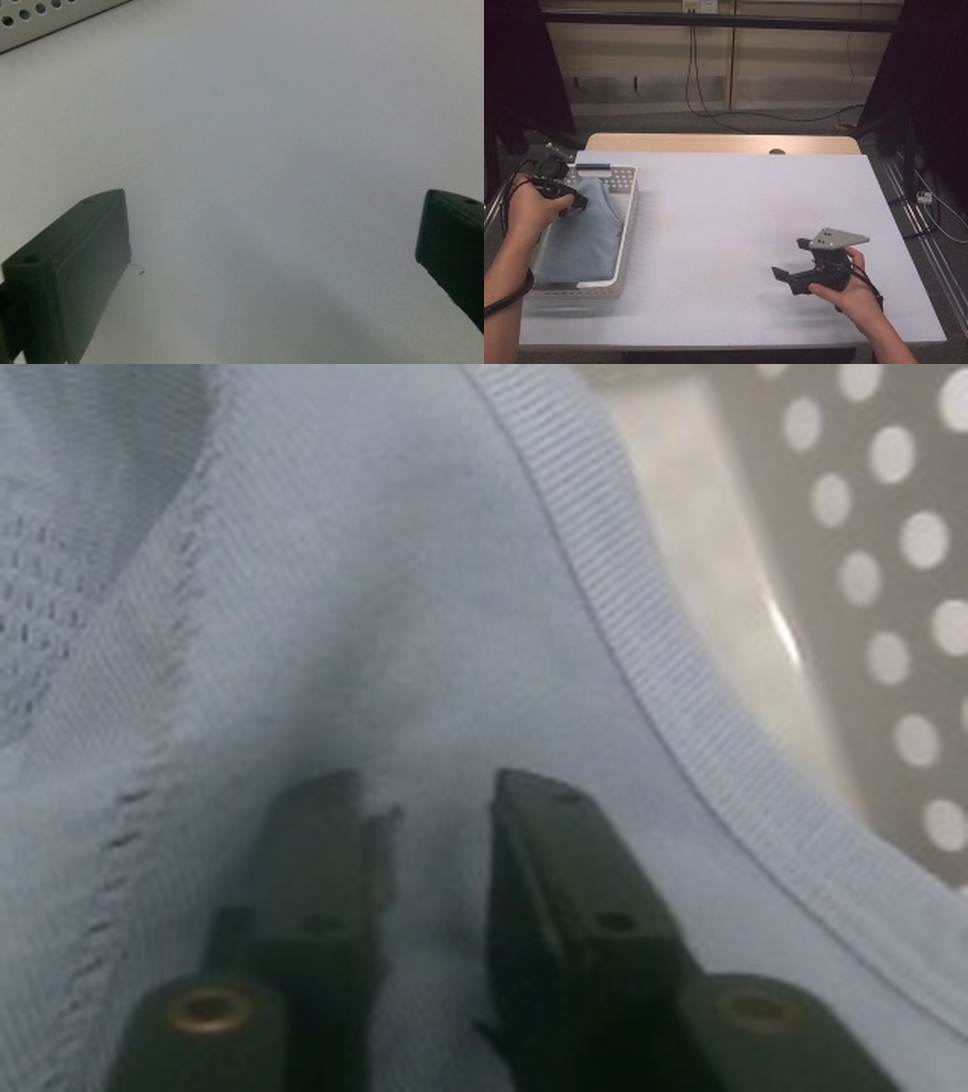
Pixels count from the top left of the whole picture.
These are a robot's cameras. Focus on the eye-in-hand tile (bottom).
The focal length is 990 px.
(1) Pick the farther one: the basket walls at (957, 544) or pixel (679, 1081).
Solution: the basket walls at (957, 544)
(2) What's the camera's distance to pixel (665, 366)? Use centimetres. Round it. Write numbers in words.
Solution: twenty-one centimetres
(3) how far away is pixel (810, 1044) from the camera in this shot
Use centimetres. Round it. Write numbers in words.
Solution: seven centimetres
